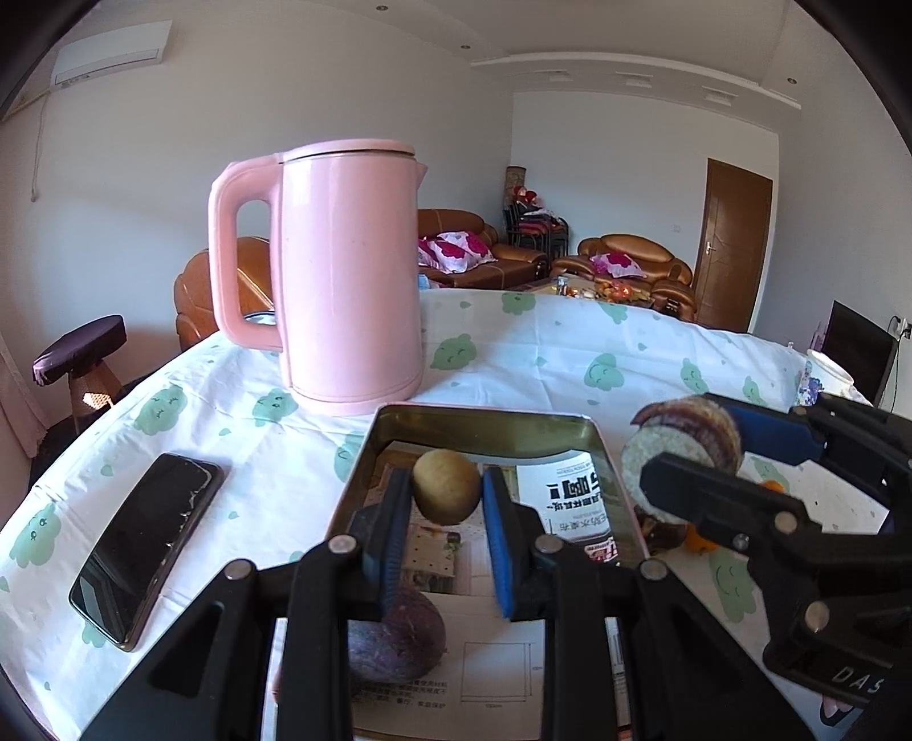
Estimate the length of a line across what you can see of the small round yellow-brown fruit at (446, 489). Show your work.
Actual span ≈ 2.6 cm
Edge pixels: (446, 449), (446, 525)
Apparent span = 525 - 449 = 76 px
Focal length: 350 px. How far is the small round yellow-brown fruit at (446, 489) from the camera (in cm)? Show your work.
Depth = focal length * actual span / apparent span = 350 * 2.6 / 76 = 12.0 cm
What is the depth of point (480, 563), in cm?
17.7
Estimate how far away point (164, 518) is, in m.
0.164
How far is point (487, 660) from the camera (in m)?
0.127
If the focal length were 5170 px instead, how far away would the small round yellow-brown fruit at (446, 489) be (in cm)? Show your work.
Depth = focal length * actual span / apparent span = 5170 * 2.6 / 76 = 176.9 cm
